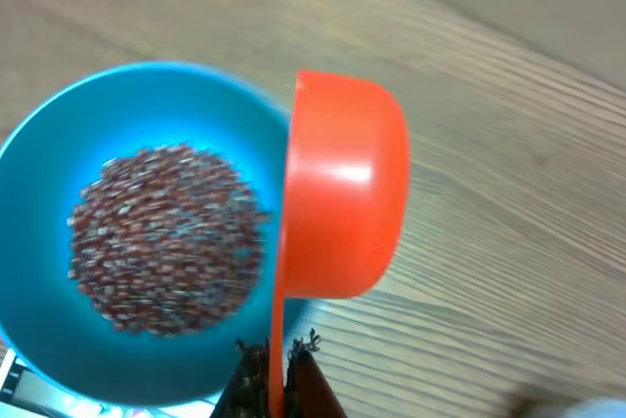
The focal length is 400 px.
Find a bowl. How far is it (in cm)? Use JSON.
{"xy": [152, 103], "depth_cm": 22.6}
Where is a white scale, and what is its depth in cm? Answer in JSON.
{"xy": [33, 412], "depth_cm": 24.5}
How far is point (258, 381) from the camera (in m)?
0.072
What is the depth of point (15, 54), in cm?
29.7
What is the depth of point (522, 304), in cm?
31.7
